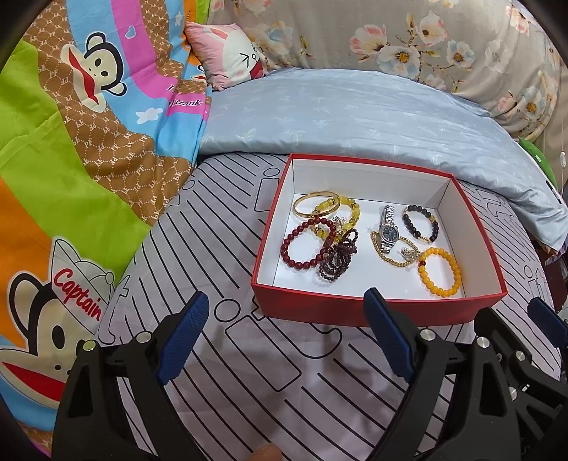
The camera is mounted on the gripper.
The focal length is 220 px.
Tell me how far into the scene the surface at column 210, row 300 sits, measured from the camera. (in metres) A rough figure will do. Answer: Looks like 0.20 m.
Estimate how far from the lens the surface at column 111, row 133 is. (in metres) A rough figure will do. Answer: Somewhere near 0.26 m.
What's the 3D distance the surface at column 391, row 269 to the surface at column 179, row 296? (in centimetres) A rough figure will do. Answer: Straight line: 23 cm.
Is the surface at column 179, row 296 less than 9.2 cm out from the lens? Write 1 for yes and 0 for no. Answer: 0
